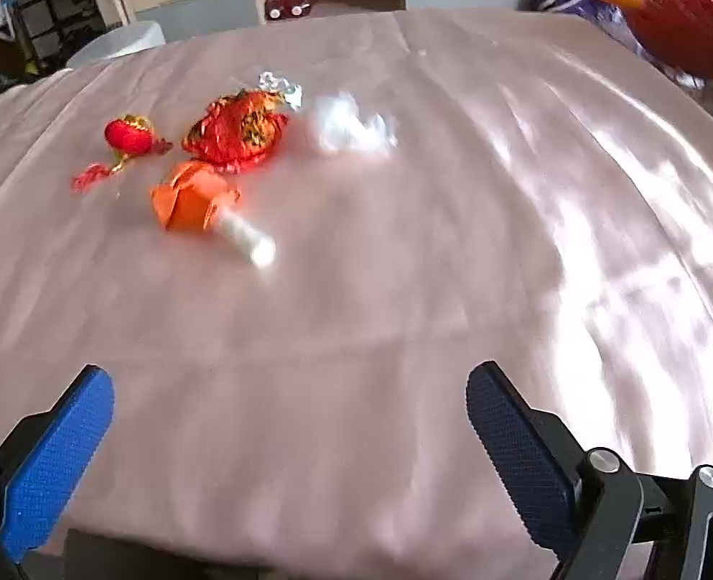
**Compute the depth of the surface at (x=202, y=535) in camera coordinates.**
5.2 in

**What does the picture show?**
A gripper with two blue-padded fingers is over a shiny pinkish cloth, with a few small red, orange and clear wrapped items lying near the far side.

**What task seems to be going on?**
Picking up wrapped sweets

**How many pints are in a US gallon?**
There are 8 pints in a US gallon.

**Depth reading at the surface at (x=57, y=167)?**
11.3 in

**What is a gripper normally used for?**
Grasping and moving objects

